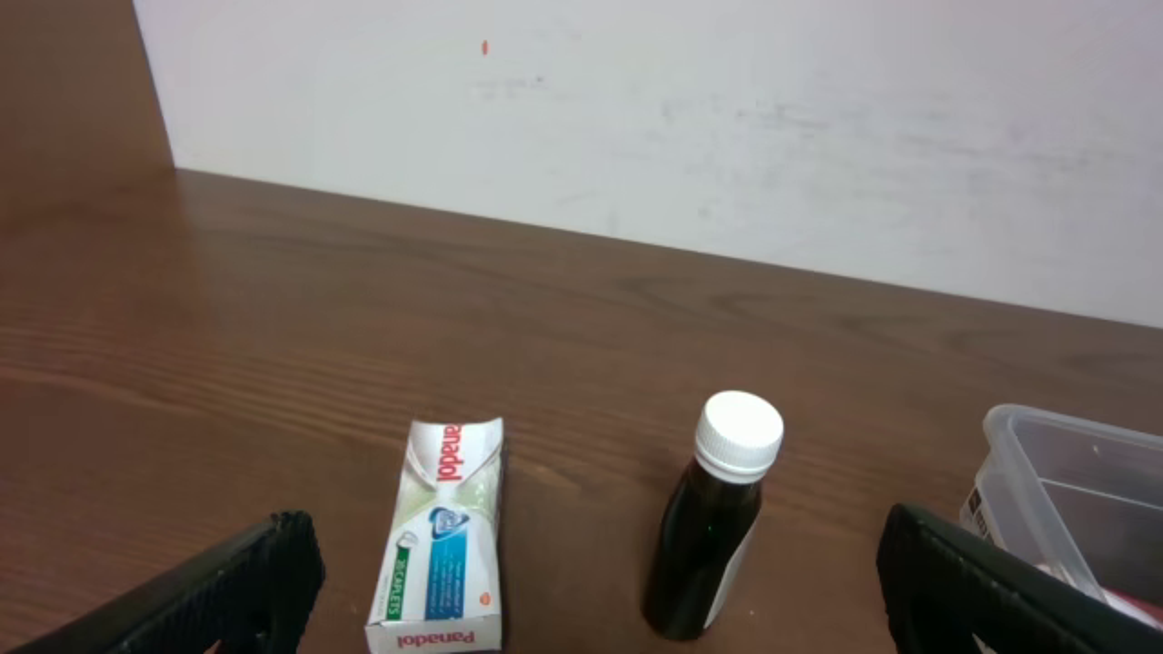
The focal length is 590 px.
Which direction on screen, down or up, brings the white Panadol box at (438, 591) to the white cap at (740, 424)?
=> Up
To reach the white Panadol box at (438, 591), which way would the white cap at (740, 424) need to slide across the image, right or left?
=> Left
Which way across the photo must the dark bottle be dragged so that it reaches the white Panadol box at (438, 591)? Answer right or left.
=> Left
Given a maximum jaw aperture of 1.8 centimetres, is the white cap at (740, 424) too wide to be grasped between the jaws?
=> Yes
